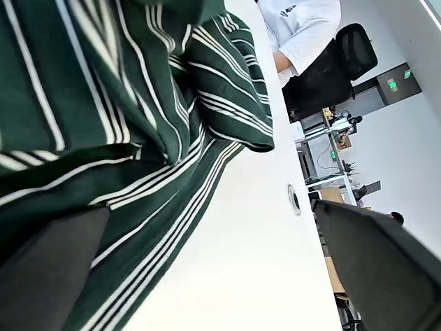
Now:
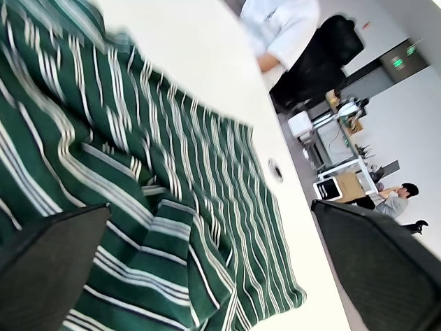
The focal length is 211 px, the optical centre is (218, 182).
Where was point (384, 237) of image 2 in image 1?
on the gripper
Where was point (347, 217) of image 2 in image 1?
on the gripper
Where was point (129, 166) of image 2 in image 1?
moved
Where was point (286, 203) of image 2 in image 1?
[304, 240]
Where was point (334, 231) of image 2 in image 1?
on the gripper
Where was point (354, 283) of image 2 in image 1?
on the gripper
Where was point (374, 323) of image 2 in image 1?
on the gripper
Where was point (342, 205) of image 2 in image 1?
on the gripper
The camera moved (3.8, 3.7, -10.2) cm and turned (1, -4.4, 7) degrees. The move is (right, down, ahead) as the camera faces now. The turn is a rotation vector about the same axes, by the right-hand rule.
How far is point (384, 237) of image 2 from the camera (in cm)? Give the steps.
In image 1: it moves with the camera, so can't triangulate
Depth ≈ 5.9 cm
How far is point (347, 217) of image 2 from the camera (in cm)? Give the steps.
In image 1: it moves with the camera, so can't triangulate
Depth ≈ 7.3 cm
